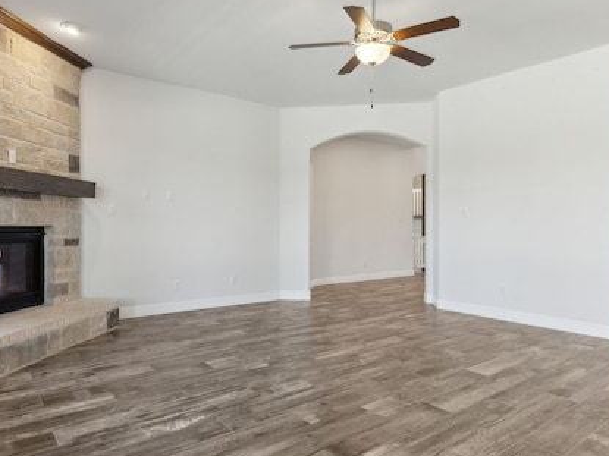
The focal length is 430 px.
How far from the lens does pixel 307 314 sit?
217 inches

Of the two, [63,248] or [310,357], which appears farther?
[63,248]

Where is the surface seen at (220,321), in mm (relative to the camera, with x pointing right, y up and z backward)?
(-996, -1112, -5014)

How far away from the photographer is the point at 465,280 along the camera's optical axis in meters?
5.70

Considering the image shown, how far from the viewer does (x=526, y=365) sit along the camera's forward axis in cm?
357

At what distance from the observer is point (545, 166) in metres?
4.90

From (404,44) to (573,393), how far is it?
3.34 meters

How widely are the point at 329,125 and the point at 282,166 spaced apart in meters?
0.95

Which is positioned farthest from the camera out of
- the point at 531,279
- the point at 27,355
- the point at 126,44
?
the point at 531,279

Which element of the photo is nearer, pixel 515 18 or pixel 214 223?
pixel 515 18

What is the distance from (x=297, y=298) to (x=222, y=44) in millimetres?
3781

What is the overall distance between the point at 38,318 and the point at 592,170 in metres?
5.61

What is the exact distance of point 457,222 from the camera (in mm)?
5827

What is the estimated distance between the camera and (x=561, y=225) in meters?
4.78

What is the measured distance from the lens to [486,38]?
4.14 metres

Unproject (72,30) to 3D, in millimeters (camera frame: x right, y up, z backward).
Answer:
(-2177, 1857, -3920)

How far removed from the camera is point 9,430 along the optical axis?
2368mm

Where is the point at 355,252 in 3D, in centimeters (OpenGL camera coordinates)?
(104, -51, -874)

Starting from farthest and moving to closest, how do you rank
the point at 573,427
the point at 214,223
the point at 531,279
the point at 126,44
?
the point at 214,223, the point at 531,279, the point at 126,44, the point at 573,427

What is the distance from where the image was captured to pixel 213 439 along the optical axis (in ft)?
7.59

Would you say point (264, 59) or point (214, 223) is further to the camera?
point (214, 223)

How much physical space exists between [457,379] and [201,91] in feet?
15.3

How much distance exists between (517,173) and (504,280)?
4.29 feet
